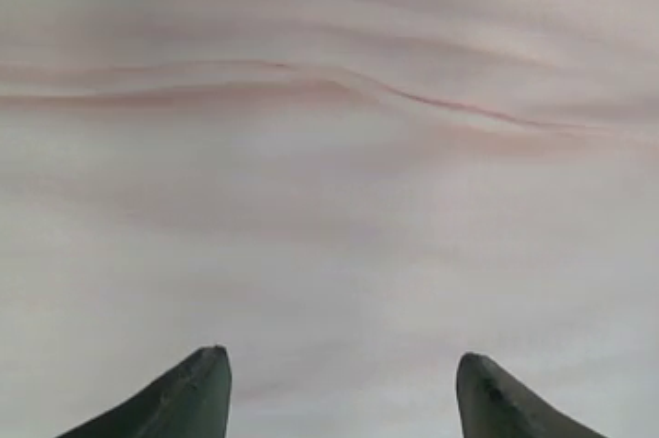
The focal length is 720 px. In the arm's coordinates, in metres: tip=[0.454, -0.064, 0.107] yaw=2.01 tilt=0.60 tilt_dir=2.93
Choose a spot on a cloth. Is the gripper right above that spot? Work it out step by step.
Cloth: at (359, 107)
Where the gripper would land: (234, 231)
Gap right in the picture ~ 0.042 m
Gap up in the picture ~ 0.038 m
Picture right, in the arm's axes = (cos(yaw), sin(yaw)) = (cos(2.01), sin(2.01)) = (-0.425, 0.905)
Picture up, in the arm's axes = (-sin(yaw), cos(yaw)) = (-0.905, -0.425)
Move = gap right * picture right + gap up * picture up = 0.042 * (-0.425, 0.905) + 0.038 * (-0.905, -0.425) = (-0.052, 0.022) m
Target = tip + move = (0.454, -0.064) + (-0.052, 0.022) = (0.402, -0.042) m
Length of the move = sqrt((-0.052)**2 + 0.022**2) = 0.056 m
Lined up (within 0.02 m)? 0.056 >= 0.02, so no
